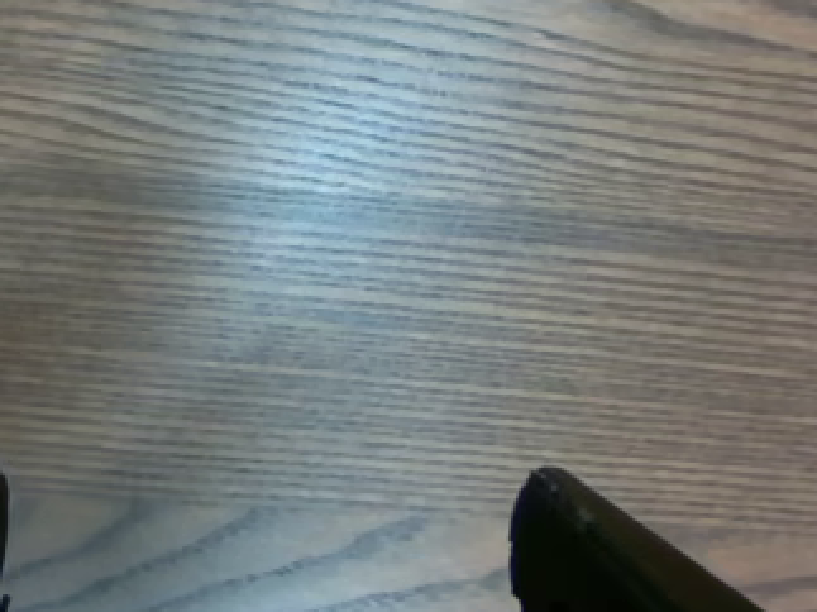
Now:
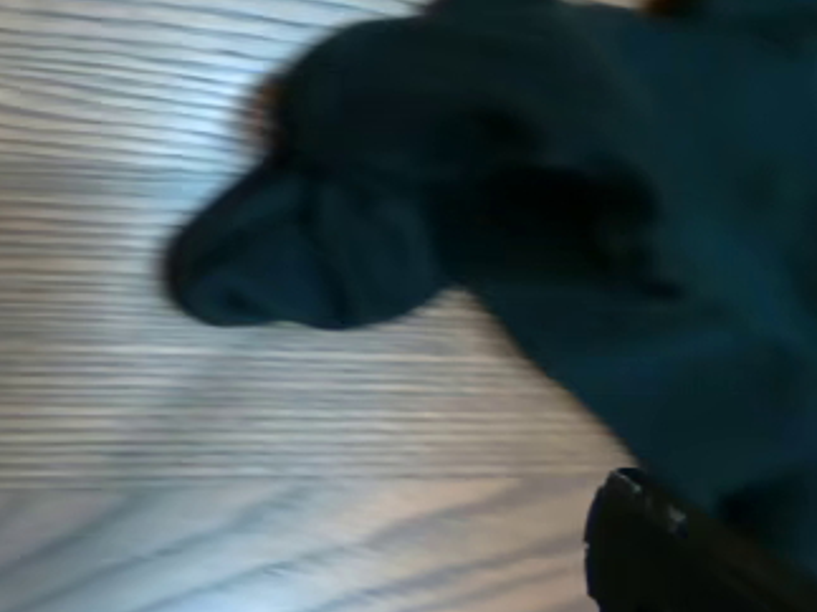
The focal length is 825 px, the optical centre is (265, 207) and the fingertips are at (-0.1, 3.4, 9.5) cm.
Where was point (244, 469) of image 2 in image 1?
[360, 495]
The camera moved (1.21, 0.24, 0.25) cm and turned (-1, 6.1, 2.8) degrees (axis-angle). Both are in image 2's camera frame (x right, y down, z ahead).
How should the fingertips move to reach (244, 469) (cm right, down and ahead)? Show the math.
In image 1: (360, 495)
Lens distortion: small
Without the rotation = (360, 495) rotated by (1, -6.1, -2.8) degrees = (285, 474)
Parallax in x = 285 − 244 = 41 px
Pixels from centre = 285 − 265 = 20 px
Depth = (focal length × move right − pixels from centre × move ahead) ÷ parallax = (825 × 1.21 − 20 × 0.25) ÷ 41 = (998.25 − 5) ÷ 41 = 993.25 ÷ 41 = 24.2 cm
Right of the camera = (x − centre x) × depth ÷ focal length = (244 − 265) × 24.2 ÷ 825 = -0.6 cm
Down from the camera = (y − centre y) × depth ÷ focal length = (469 − 207) × 24.2 ÷ 825 = 7.7 cm
From the fingertips = (right, down, depth) − fingertips = (-0.6, 7.7, 24.2) − (-0.1, 3.4, 9.5) = (-0.5, 4.3, 14.7) cm
If I closed now, would that point be between the fingertips? no
